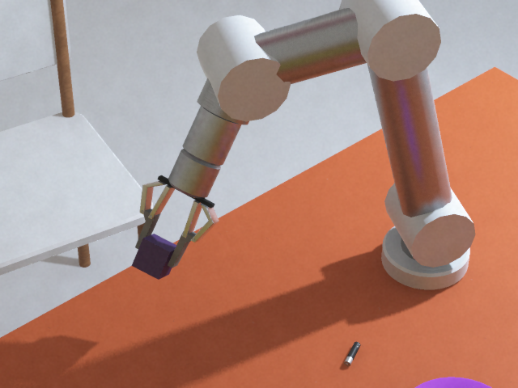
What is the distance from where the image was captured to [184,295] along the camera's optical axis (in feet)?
6.838

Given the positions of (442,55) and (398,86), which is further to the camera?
(442,55)

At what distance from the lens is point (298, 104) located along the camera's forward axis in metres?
3.849

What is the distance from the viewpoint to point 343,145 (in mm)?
3699

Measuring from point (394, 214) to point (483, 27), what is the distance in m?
2.209

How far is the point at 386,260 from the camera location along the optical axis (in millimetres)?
2111

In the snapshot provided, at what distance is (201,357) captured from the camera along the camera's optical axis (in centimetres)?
198.2

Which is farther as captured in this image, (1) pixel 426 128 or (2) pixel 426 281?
(2) pixel 426 281

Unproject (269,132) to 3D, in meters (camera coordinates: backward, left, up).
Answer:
(-3.747, -0.031, 0.173)

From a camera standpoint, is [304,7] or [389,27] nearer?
[389,27]

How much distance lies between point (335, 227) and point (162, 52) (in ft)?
6.403

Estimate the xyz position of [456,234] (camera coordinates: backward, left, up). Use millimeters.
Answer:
(-2044, -302, -62)

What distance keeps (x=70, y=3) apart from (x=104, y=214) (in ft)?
5.468

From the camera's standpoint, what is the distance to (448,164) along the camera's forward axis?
234.0cm

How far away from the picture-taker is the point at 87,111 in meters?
3.822

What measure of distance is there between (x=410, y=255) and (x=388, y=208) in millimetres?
81

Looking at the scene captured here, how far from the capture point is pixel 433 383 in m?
1.919

